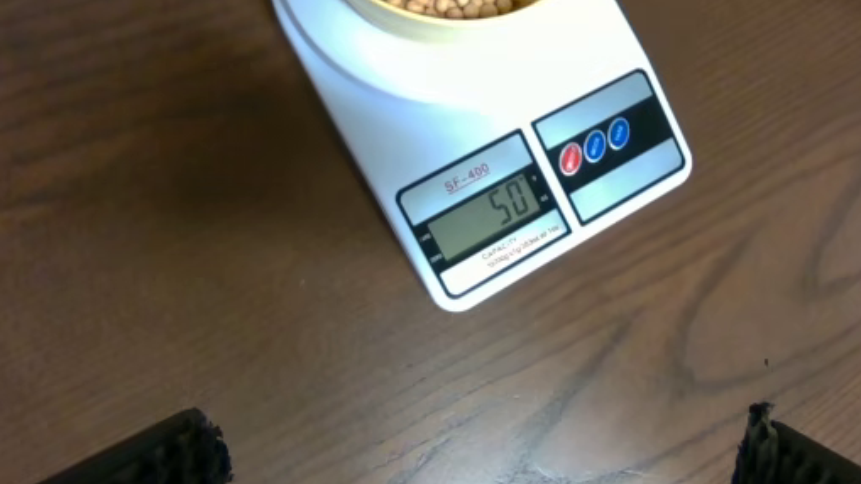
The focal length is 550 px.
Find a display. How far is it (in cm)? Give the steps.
Pixel: (504, 203)
Edges: (437, 242), (532, 190)
Apparent size = √((532 − 437)² + (242 − 190)²) = 108 px
Actual size ≈ 5.1 cm
Depth = focal length × actual size ÷ apparent size = 550 × 5.1 ÷ 108 = 26.0 cm
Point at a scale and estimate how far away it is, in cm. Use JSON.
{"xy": [511, 136], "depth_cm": 25.5}
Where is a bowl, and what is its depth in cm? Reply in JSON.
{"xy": [422, 27], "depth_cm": 20.0}
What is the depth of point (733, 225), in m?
0.300
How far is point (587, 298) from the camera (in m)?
0.279
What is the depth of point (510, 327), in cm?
26.9
